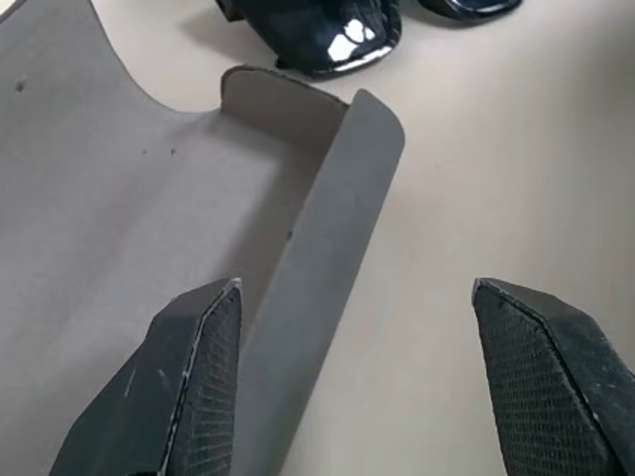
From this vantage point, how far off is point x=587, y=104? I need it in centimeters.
22.1 cm
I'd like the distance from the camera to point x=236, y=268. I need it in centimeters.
16.5 cm
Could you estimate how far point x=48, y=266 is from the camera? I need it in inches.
6.2 in
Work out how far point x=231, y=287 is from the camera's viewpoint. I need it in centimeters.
10.5 cm
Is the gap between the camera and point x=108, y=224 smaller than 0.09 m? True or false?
false
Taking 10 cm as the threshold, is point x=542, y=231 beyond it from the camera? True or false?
true
